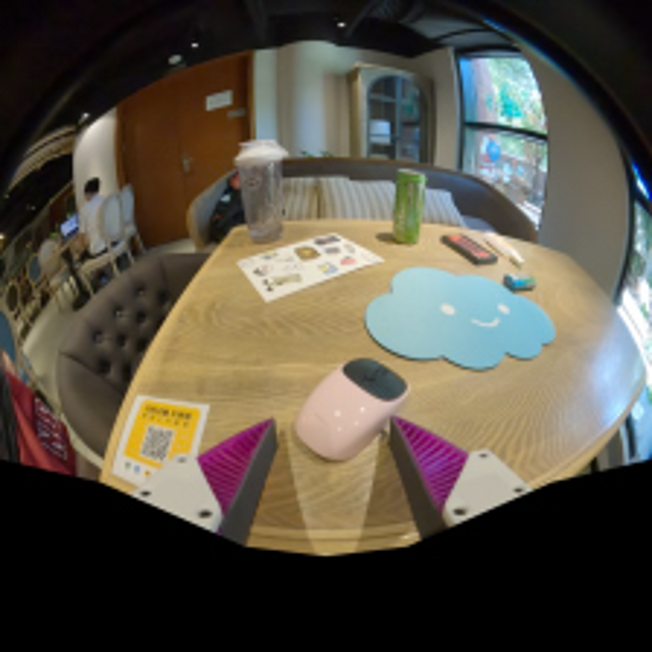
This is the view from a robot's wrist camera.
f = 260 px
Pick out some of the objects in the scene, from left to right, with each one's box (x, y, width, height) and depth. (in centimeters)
1. yellow QR code card: [114, 396, 96, 90]; 18.6 cm
2. clear plastic cup: [233, 140, 55, 102]; 37.7 cm
3. white sticker sheet: [239, 233, 145, 70]; 39.8 cm
4. striped cushion: [282, 178, 35, 43]; 126.4 cm
5. pink computer mouse: [294, 358, 114, 102]; 17.8 cm
6. striped cushion: [317, 178, 149, 49]; 115.4 cm
7. blue cloud-shaped mat: [367, 268, 189, 102]; 31.0 cm
8. green can: [393, 169, 32, 75]; 39.8 cm
9. white pen: [483, 233, 41, 35]; 49.6 cm
10. small blue object: [504, 274, 32, 17]; 34.9 cm

